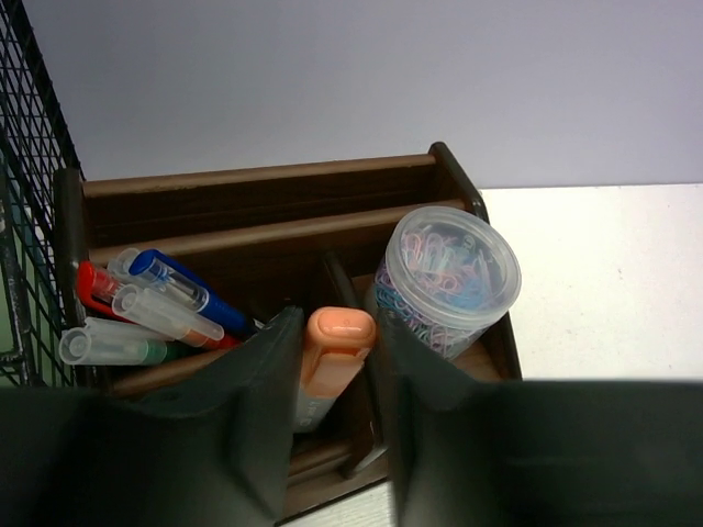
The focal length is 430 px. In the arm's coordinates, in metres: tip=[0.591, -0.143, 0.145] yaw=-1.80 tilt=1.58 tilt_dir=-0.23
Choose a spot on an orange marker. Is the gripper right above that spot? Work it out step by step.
Orange marker: pixel (341, 329)
Where the gripper would land: (290, 443)
Error right in the picture ≈ -0.001 m
Error up in the picture ≈ -0.013 m (measured parallel to the ground, though from here the point appears above the landing spot)
Picture right, in the arm's axes = (cos(yaw), sin(yaw)) = (cos(-1.80), sin(-1.80)) = (-0.227, -0.974)
Picture up, in the arm's axes = (-sin(yaw), cos(yaw)) = (0.974, -0.227)
Move = error right × picture right + error up × picture up = -0.001 × (-0.227, -0.974) + (-0.013) × (0.974, -0.227) = (-0.012, 0.004) m
Target = tip + move = (0.591, -0.143) + (-0.012, 0.004) = (0.579, -0.139) m
Distance to move = √((-0.012)² + 0.004²) = 0.013 m
Lined up (within 0.02 m)? 0.013 < 0.02, so yes
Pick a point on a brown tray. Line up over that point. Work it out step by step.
Brown tray: pixel (253, 181)
Where the gripper would land: (290, 443)
Error right in the picture ≈ -0.038 m
Error up in the picture ≈ 0.072 m
Picture right, in the arm's axes = (cos(yaw), sin(yaw)) = (cos(-1.80), sin(-1.80)) = (-0.227, -0.974)
Picture up, in the arm's axes = (-sin(yaw), cos(yaw)) = (0.974, -0.227)
Move = error right × picture right + error up × picture up = -0.038 × (-0.227, -0.974) + 0.072 × (0.974, -0.227) = (0.079, 0.021) m
Target = tip + move = (0.591, -0.143) + (0.079, 0.021) = (0.670, -0.122) m
Distance to move = √(0.079² + 0.021²) = 0.082 m
Lined up already (within 0.02 m)? 0.082 ≥ 0.02, so no
